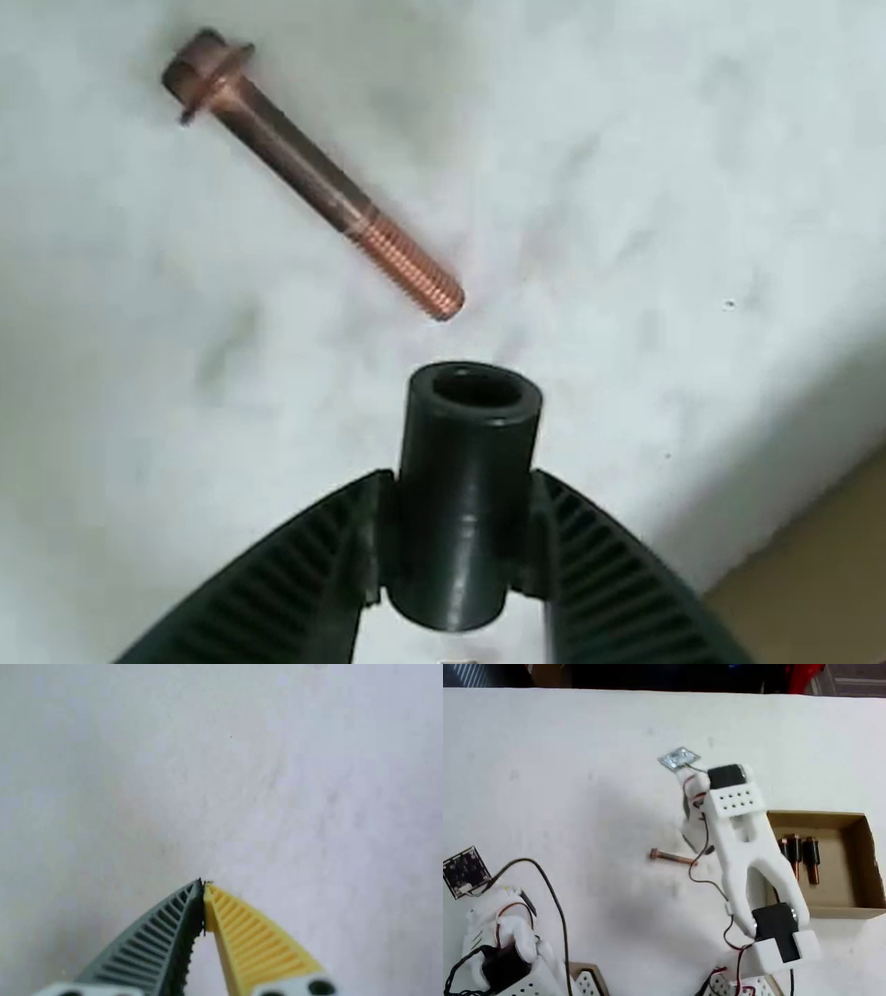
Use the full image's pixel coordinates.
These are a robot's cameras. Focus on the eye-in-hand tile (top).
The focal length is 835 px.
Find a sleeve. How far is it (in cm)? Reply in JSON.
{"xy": [470, 430], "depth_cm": 11.9}
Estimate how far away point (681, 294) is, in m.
0.19
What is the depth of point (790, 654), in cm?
18.4
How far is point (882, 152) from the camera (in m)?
0.17
